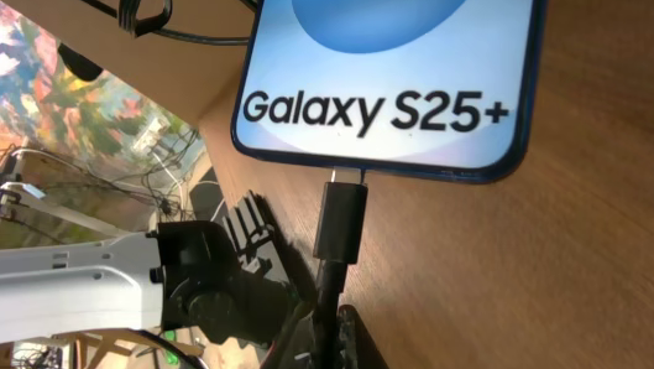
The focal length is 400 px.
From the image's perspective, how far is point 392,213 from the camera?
0.415 m

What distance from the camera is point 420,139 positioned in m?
0.086

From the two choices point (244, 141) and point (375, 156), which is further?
point (244, 141)

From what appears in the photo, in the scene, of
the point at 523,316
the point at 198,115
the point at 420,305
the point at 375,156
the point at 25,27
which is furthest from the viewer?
the point at 25,27

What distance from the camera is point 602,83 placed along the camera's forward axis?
13.15 inches

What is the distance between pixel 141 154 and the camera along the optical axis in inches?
94.90

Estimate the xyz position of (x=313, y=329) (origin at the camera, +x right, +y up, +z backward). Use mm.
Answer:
(-3, -28, -78)

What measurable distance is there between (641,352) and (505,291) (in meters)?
0.089

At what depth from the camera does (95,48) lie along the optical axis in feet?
2.264

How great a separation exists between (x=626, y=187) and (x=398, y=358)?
22.2 cm

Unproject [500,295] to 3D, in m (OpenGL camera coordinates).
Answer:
(0.136, -0.087, -0.314)

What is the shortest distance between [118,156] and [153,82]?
1.837m

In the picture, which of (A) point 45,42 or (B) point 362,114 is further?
(A) point 45,42

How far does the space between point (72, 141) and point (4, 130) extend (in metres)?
0.305

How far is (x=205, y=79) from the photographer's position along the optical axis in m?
0.800

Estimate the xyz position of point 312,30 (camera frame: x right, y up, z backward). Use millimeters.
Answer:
(-4, 42, -109)

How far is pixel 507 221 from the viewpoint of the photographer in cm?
33.6

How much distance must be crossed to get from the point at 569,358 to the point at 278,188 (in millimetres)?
384

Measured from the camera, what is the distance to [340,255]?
0.308 feet

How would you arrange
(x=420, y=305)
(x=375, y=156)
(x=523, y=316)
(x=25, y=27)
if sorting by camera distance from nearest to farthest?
1. (x=375, y=156)
2. (x=523, y=316)
3. (x=420, y=305)
4. (x=25, y=27)

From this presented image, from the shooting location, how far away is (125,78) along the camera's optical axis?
741 millimetres

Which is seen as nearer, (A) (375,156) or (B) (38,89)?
(A) (375,156)

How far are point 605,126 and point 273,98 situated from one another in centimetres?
31.8
